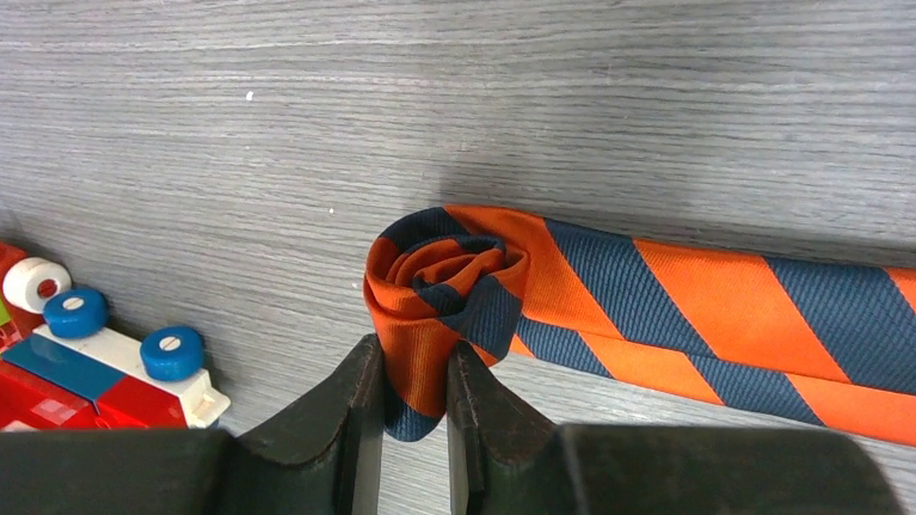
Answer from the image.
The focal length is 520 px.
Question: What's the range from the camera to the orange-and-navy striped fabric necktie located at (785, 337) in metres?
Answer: From where the picture was taken, the orange-and-navy striped fabric necktie located at (785, 337) is about 0.128 metres away.

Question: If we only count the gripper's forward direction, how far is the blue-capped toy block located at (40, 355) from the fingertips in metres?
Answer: The blue-capped toy block located at (40, 355) lies ahead of the gripper tips, along the gripper axis, by 0.054 metres.

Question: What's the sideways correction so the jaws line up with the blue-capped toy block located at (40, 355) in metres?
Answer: To be in line with the blue-capped toy block located at (40, 355), the fingertips should slide 0.184 metres left.

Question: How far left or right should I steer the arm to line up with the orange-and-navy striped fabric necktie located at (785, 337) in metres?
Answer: For the fingers to line up with the orange-and-navy striped fabric necktie located at (785, 337), the hand should shift 0.094 metres right.

